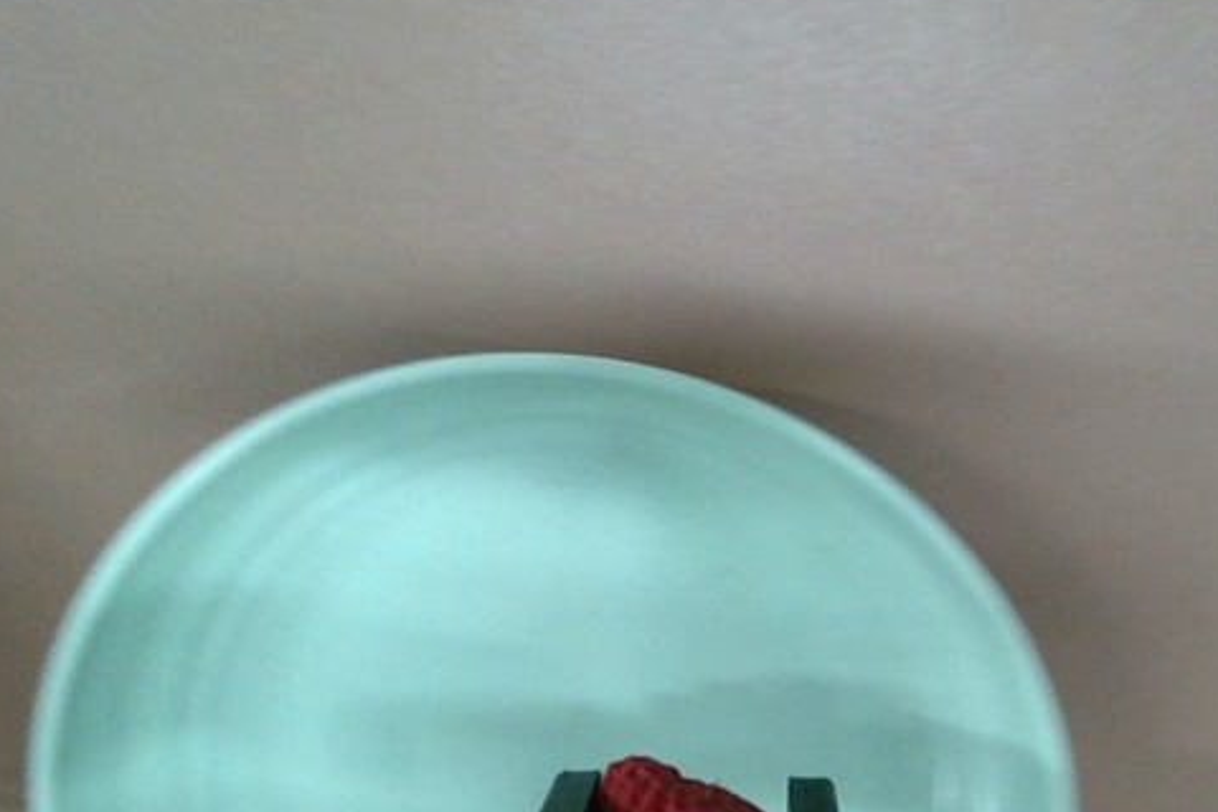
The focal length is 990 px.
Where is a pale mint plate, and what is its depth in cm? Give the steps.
Location: (450, 582)
Edge pixels: (42, 696), (1021, 625)
Size in pixels = sqrt((1021 - 42)^2 + (696 - 625)^2) = 982 px
True size ≈ 17.8 cm
Depth = focal length * true size / size in pixels = 990 * 17.8 / 982 = 17.9 cm
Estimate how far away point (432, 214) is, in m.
0.18
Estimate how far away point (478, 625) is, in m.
0.20
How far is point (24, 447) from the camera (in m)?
0.20
